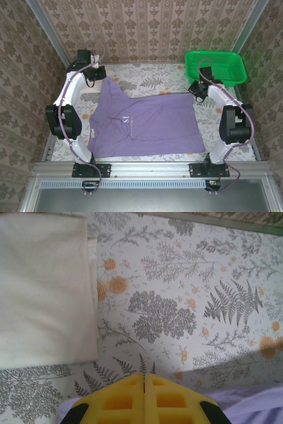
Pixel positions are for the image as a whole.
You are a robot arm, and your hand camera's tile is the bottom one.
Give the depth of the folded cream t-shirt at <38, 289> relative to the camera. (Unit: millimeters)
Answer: 244 millimeters.
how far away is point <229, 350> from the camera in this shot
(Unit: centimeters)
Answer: 34.5 centimeters.
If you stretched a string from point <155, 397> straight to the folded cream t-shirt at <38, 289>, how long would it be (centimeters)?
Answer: 23.9 centimeters.
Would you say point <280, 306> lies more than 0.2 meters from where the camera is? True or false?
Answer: True.
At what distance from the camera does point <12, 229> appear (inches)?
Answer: 9.7 inches.
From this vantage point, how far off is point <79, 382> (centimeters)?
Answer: 26.0 centimeters.
